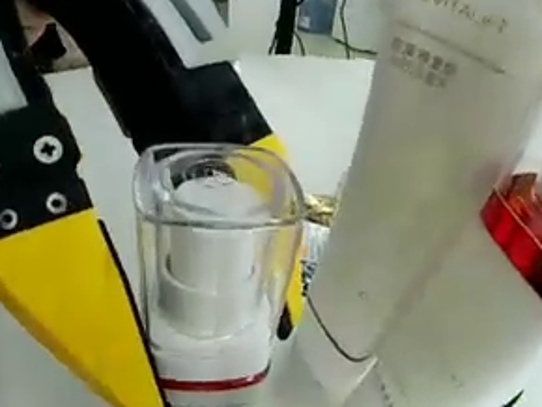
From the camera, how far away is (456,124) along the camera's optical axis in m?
0.093

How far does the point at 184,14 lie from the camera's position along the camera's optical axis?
98 mm

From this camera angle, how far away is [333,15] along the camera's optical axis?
346.6 centimetres

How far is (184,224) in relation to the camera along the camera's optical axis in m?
0.060

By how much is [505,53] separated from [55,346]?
114 millimetres

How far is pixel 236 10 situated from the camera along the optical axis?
181.7cm

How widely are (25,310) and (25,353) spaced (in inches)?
5.22

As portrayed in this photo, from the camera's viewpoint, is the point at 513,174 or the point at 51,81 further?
the point at 51,81

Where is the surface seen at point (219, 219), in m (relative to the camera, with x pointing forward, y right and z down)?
(0.061, -0.008, 0.002)

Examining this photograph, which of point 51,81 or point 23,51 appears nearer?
point 23,51

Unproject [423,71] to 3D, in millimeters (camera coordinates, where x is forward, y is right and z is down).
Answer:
(99, 42, -36)

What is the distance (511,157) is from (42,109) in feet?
0.338

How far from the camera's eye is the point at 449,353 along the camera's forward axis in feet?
0.297

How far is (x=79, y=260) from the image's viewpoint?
5.9cm

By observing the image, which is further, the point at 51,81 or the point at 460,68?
the point at 51,81

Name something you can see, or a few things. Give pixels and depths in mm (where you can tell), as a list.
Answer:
- clear-capped bottle [212, 297]
- white tube [430, 116]: 99 mm

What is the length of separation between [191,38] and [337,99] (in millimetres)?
379

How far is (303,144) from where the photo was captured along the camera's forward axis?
0.347m
